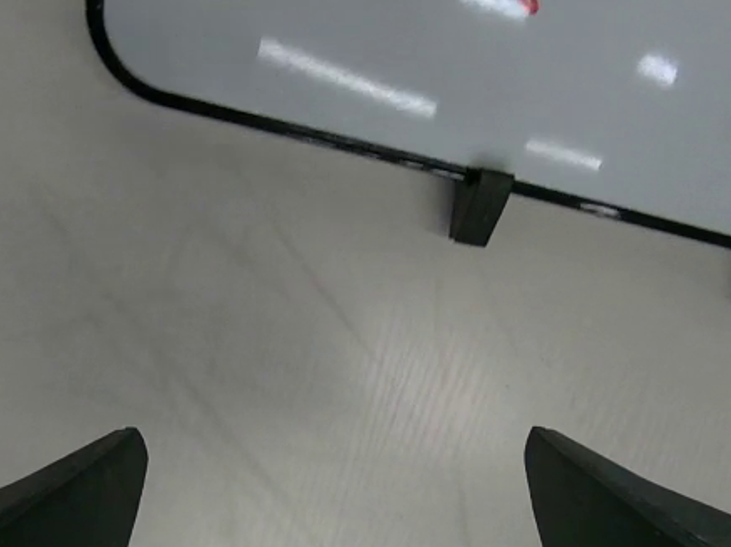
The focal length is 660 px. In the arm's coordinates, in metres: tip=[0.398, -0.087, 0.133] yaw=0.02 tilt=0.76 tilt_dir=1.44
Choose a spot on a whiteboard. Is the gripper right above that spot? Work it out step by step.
Whiteboard: pixel (688, 91)
Where the gripper would land: (293, 369)
Gap right in the picture ≈ 0.137 m
Gap up in the picture ≈ 0.103 m
Picture right, in the arm's axes = (cos(yaw), sin(yaw)) = (cos(0.02), sin(0.02)) = (1.000, 0.020)
Picture up, in the arm's axes = (-sin(yaw), cos(yaw)) = (-0.020, 1.000)
Move = gap right × picture right + gap up × picture up = 0.137 × (1.000, 0.020) + 0.103 × (-0.020, 1.000) = (0.135, 0.106) m
Goal = tip + move = (0.398, -0.087) + (0.135, 0.106) = (0.533, 0.019) m
Distance to move = √(0.135² + 0.106²) = 0.172 m
Lined up (within 0.02 m)? 0.172 ≥ 0.02, so no
